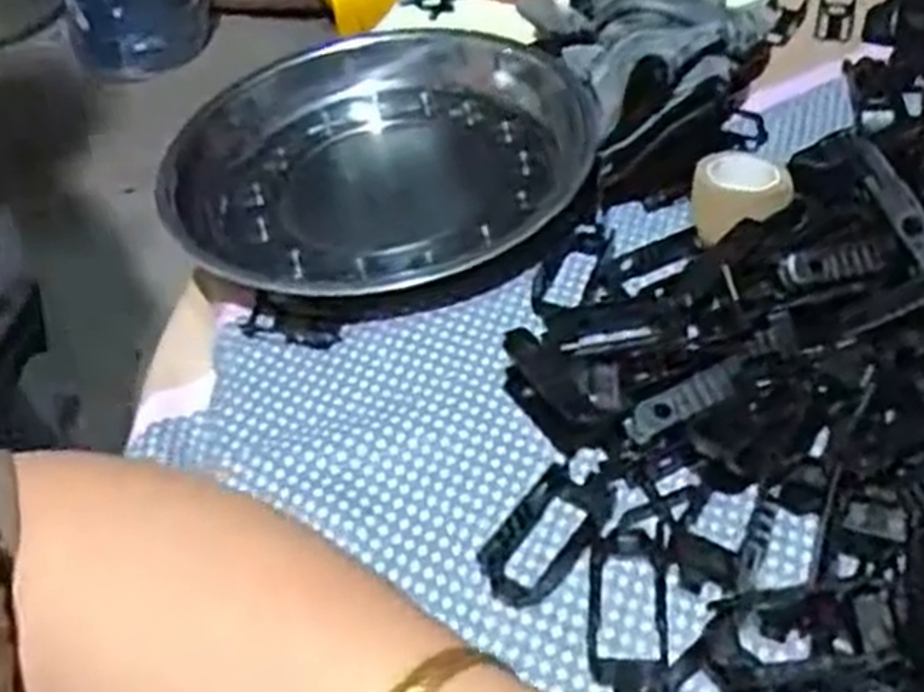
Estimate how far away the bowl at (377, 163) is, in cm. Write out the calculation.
Edges: (158, 213), (596, 102)
Physical size ≈ 19.8 cm
Size in pixels = sqrt((596 - 158)^2 + (213 - 102)^2) = 452 px
Focal length ≈ 1050 px
Depth = focal length * physical size / size in pixels = 1050 * 19.8 / 452 = 46.0 cm
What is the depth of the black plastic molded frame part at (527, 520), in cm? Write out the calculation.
Edges: (602, 472), (496, 599)
Physical size ≈ 5.1 cm
Size in pixels = sqrt((602 - 496)^2 + (599 - 472)^2) = 165 px
Depth = focal length * physical size / size in pixels = 1050 * 5.1 / 165 = 32.5 cm
